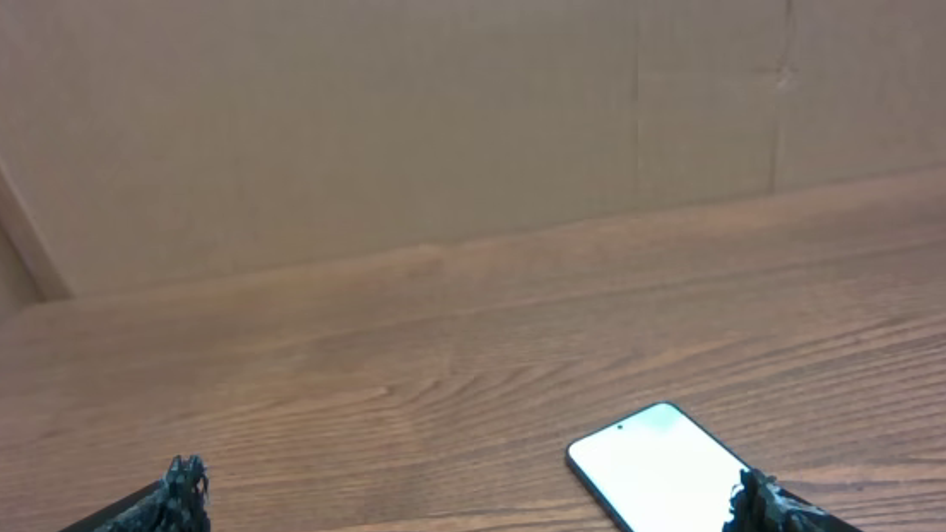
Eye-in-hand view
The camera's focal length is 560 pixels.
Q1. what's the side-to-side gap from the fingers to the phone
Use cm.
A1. Right by 9.7 cm

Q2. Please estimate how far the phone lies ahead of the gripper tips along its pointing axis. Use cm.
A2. 15.5 cm

